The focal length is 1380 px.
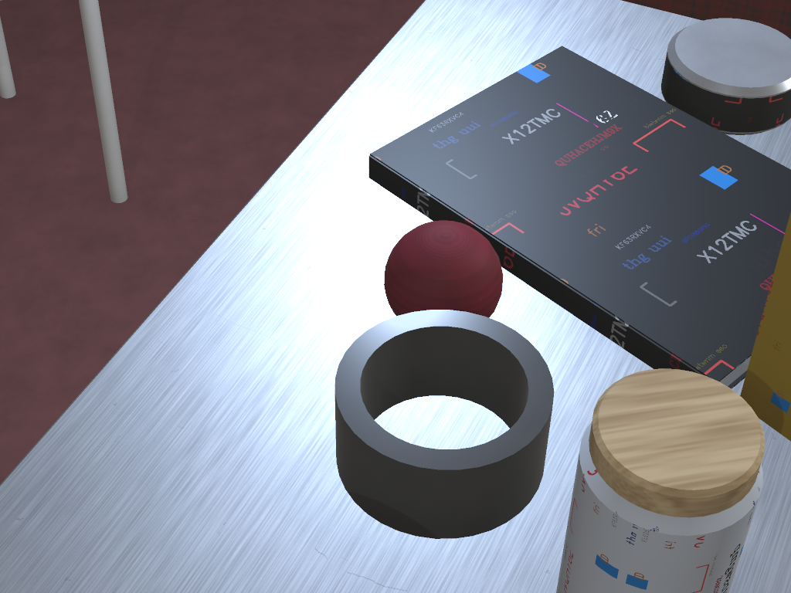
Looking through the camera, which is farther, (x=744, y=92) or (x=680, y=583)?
(x=744, y=92)

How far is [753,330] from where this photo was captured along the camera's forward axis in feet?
2.277

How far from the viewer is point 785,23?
3.868 feet

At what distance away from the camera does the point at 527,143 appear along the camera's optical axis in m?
0.805

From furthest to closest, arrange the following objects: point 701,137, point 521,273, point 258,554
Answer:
point 701,137 → point 521,273 → point 258,554

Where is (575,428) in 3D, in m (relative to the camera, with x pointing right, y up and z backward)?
(0.087, -0.064, -0.667)

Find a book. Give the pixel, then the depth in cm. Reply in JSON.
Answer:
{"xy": [608, 208], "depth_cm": 76.3}

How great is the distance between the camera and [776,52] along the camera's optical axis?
846mm

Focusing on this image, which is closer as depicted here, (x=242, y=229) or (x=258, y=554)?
(x=258, y=554)

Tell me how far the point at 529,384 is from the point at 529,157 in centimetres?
21.2

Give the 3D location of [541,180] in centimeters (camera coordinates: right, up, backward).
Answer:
(8.2, 6.6, -78.0)

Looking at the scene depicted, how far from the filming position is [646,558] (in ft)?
1.665

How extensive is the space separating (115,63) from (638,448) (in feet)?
7.248

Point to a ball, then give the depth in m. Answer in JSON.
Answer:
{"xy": [443, 270], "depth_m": 0.668}

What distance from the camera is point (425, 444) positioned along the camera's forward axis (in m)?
0.658

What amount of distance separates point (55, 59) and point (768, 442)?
2.138 meters

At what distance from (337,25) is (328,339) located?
2.042 m

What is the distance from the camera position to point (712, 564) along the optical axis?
0.512m

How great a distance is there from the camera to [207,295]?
731mm
